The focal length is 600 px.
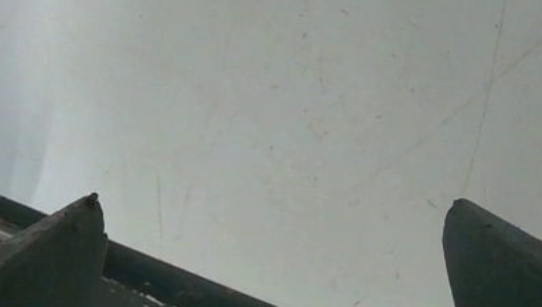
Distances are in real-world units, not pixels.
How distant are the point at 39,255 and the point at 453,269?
0.092 metres

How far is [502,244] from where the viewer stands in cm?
11.2

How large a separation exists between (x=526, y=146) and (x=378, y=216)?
0.117 m

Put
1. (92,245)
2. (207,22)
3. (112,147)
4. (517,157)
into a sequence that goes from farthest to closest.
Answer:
(112,147), (207,22), (517,157), (92,245)

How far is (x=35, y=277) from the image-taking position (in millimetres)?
107

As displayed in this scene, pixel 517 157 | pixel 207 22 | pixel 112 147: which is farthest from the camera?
pixel 112 147

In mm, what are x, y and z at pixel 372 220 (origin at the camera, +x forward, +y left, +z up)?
(453, -77, -51)

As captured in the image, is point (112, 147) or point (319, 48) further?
point (112, 147)

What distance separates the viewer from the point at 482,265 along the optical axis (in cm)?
12.1

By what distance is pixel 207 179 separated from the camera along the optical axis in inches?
20.35

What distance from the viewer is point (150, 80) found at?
549 millimetres

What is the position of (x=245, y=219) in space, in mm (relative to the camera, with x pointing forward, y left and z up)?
(499, 21, -55)

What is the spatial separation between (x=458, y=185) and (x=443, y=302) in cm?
8.5

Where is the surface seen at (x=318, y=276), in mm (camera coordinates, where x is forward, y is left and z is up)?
(469, -37, -96)

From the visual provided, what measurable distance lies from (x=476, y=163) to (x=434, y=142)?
3.4 cm

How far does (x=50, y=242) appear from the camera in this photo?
115mm

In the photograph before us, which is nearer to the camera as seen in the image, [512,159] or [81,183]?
[512,159]

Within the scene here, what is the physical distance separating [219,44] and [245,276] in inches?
7.87

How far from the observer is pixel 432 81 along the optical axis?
1.443 ft

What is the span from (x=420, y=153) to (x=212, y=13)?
222 millimetres

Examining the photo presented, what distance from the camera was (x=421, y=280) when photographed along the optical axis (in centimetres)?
43.5

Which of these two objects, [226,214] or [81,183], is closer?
[226,214]

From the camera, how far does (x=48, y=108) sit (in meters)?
0.600
